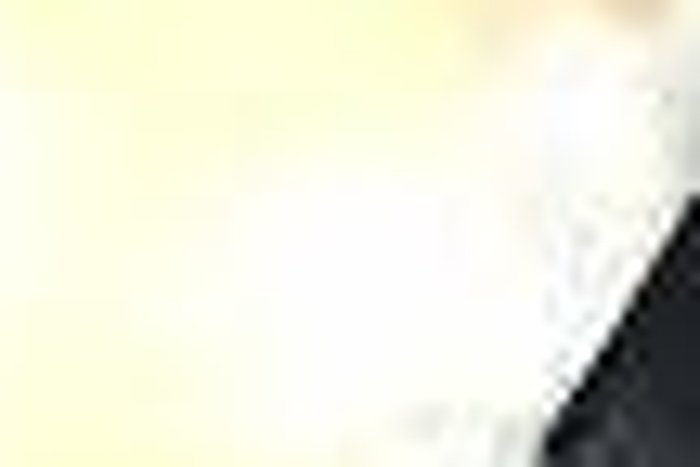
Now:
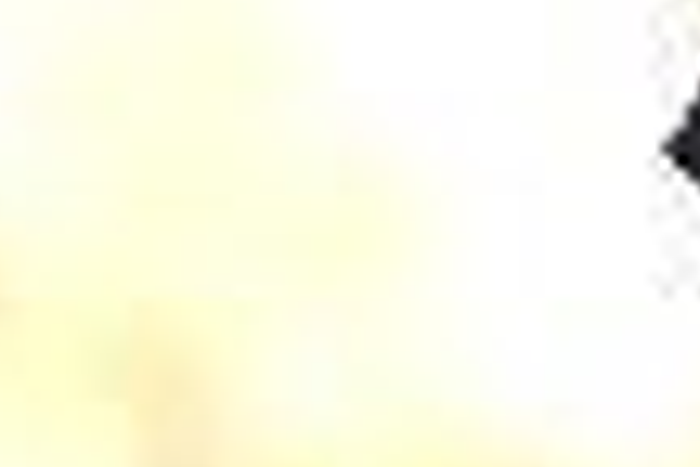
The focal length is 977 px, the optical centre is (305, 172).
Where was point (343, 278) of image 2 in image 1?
out of view
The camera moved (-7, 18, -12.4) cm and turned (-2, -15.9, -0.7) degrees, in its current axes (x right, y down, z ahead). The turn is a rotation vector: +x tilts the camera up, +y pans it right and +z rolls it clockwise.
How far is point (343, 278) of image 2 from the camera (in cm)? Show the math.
Same point in image 1: out of view, so can't triangulate
Depth by eye ≈ 34.3 cm
